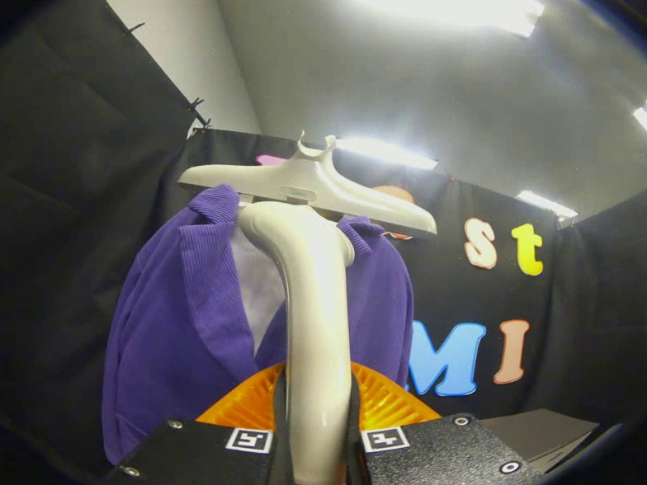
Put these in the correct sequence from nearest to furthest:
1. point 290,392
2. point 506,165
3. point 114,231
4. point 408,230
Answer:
point 290,392, point 408,230, point 114,231, point 506,165

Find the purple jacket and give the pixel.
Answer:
(175, 325)

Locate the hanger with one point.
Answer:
(307, 185)

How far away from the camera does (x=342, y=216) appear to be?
363 millimetres

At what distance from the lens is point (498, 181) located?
9.360 ft

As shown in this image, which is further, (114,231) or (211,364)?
(114,231)

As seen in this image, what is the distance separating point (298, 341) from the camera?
0.363 ft

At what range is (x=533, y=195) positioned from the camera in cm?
270.6

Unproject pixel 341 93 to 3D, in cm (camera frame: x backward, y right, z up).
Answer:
(-242.4, 19.5, 178.4)

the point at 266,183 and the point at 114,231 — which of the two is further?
the point at 114,231

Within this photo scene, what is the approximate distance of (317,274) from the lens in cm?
12.8

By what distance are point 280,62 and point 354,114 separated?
1050mm

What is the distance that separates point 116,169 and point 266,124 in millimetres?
2956

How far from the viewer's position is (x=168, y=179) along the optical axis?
0.89m

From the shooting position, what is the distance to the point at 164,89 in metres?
0.84

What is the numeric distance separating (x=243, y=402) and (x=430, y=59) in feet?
8.59

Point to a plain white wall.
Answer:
(183,44)

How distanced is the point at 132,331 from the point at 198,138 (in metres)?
1.13

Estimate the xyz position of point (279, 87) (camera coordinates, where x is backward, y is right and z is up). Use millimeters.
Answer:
(-2516, -477, 1988)

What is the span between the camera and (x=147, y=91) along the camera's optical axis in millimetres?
744
